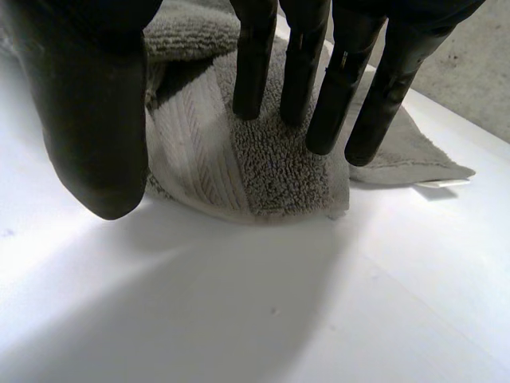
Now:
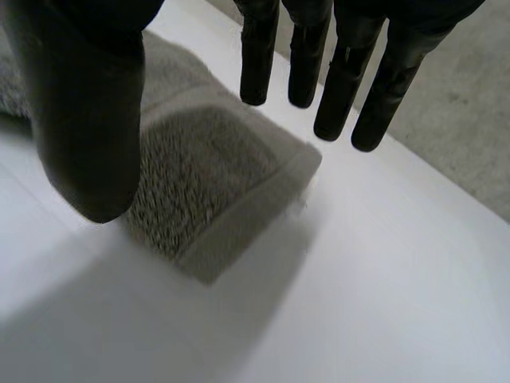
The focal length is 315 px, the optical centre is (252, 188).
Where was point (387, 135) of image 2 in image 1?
[509, 145]
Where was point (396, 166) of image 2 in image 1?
out of view
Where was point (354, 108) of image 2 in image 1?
[468, 120]
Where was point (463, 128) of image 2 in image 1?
out of view
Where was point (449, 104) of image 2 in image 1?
out of view
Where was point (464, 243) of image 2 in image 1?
out of view
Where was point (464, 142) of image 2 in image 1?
out of view
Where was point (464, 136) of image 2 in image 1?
out of view
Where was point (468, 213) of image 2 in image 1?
out of view
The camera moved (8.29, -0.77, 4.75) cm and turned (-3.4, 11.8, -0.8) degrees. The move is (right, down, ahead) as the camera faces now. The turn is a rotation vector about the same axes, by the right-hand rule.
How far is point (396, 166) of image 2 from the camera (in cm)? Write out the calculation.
Match in image 1: out of view, so can't triangulate
Depth by eye ~ 46.0 cm
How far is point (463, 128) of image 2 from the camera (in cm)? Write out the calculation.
Match in image 1: out of view, so can't triangulate
Depth by eye ~ 51.1 cm
